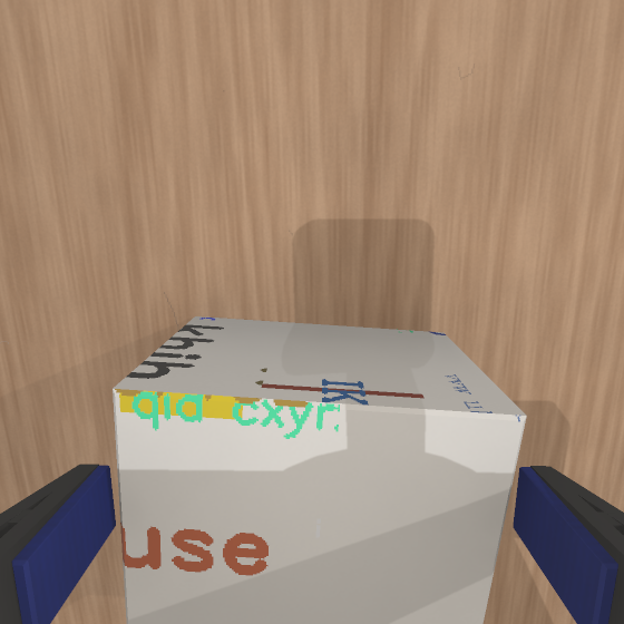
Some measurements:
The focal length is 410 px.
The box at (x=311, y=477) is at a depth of 0.081 m.
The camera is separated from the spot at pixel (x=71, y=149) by 0.120 m.
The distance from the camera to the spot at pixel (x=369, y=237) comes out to 0.125 m.
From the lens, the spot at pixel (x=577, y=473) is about 0.143 m away.
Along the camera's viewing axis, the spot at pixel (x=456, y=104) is 0.115 m out.
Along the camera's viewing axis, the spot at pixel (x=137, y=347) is 0.134 m out.
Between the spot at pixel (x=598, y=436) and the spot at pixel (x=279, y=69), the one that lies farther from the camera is the spot at pixel (x=598, y=436).
